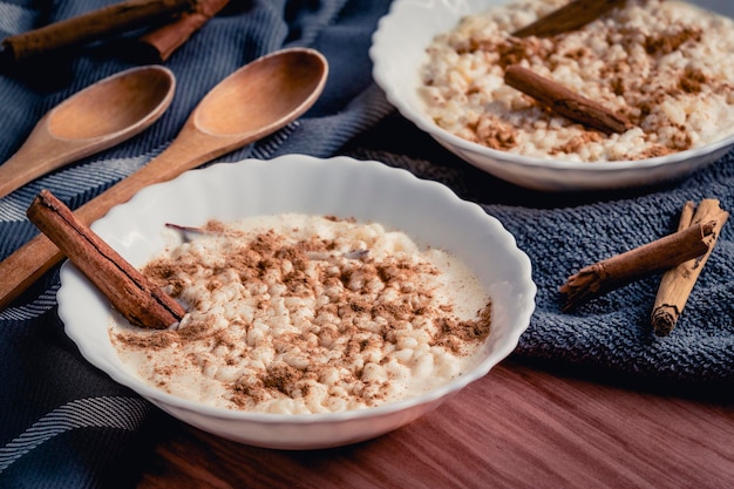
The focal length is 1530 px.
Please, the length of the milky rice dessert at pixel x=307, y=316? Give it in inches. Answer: 5.1 in.
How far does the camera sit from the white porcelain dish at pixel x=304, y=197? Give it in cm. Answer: 58.6 cm.
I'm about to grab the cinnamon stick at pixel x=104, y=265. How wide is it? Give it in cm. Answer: 1.3 cm.
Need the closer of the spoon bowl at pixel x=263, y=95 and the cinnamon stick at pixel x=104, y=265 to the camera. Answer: The cinnamon stick.
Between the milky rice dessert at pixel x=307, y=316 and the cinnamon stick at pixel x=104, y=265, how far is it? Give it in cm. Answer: 7.2 cm.
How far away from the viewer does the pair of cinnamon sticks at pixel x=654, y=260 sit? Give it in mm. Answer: 558 mm.
